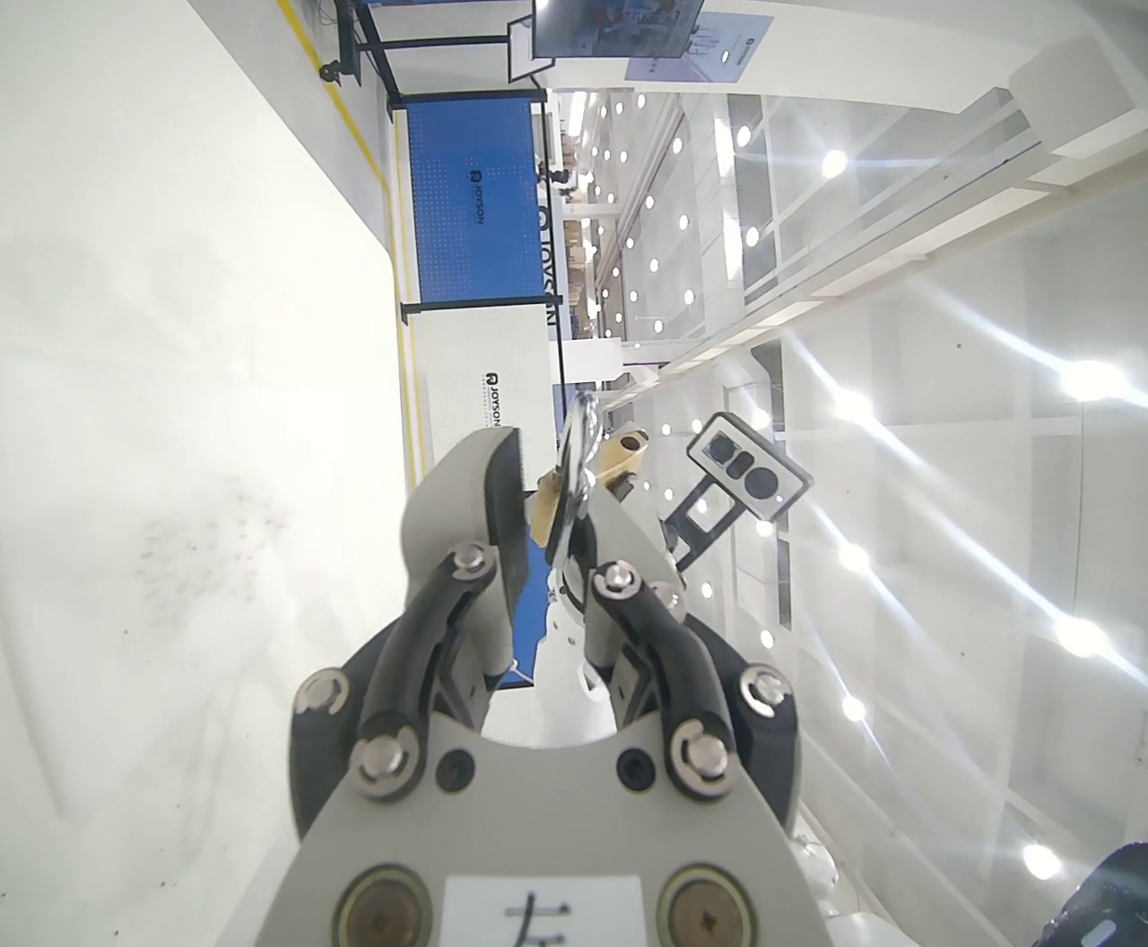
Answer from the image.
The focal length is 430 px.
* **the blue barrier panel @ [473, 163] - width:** 87.3 centimetres
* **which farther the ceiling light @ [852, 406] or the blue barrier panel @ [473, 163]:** The ceiling light
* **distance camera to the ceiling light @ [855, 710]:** 597.6 centimetres
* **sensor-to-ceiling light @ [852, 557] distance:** 591.5 centimetres
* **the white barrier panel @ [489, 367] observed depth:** 316.5 centimetres
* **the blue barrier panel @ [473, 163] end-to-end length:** 134.5 centimetres
